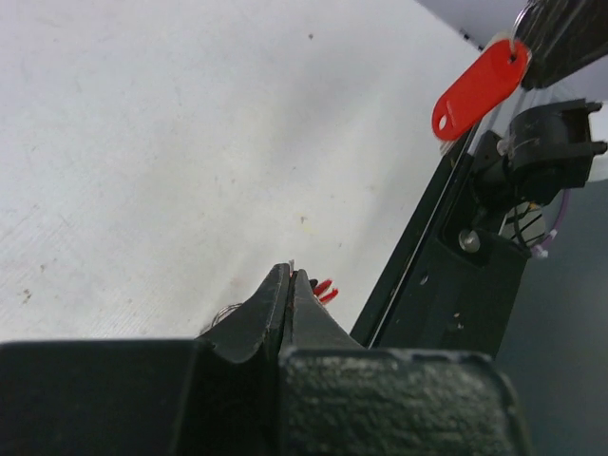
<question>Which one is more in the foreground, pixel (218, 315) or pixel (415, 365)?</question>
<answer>Pixel (415, 365)</answer>
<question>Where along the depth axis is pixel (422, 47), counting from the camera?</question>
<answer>Approximately 0.543 m</answer>
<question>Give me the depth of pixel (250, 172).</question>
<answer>Approximately 0.406 m</answer>
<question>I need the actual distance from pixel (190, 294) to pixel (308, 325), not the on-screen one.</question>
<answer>Approximately 0.288 m</answer>
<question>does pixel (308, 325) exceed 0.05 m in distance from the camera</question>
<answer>Yes</answer>
